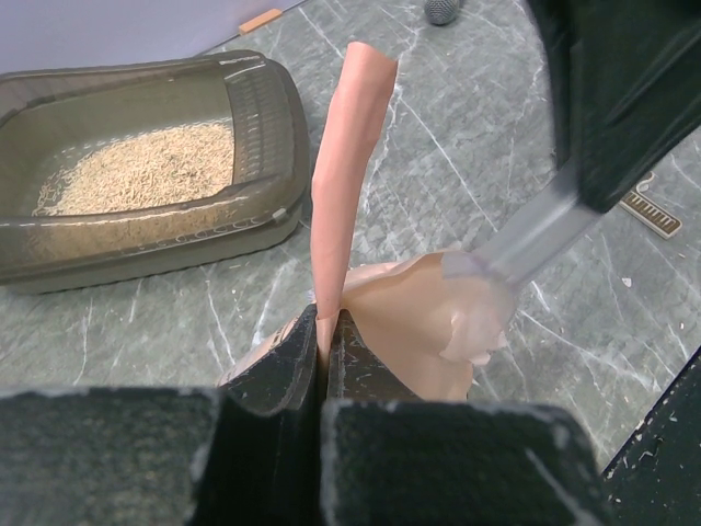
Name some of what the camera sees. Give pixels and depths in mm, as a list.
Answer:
- litter box [269,121]: 438 mm

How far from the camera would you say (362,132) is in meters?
0.100

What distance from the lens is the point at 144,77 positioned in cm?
50.0

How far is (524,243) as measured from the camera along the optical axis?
19.1 centimetres

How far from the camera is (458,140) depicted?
1.661 feet

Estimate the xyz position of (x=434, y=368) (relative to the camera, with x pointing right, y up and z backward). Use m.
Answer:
(0.035, -0.042, -0.176)

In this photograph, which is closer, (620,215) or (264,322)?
(264,322)

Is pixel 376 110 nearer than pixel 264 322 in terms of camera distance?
Yes

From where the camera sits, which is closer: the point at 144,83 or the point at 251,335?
the point at 251,335

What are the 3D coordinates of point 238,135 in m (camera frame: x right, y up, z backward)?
(-0.113, 0.133, -0.437)

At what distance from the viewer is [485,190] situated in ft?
1.518

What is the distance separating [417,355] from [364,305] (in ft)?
0.118

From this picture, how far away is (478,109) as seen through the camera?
53.3 cm

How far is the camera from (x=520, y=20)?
24.90 inches

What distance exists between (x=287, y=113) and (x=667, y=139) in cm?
35.1

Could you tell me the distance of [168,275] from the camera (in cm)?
43.8

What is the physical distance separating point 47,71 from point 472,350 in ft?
1.765

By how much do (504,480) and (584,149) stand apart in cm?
17.3
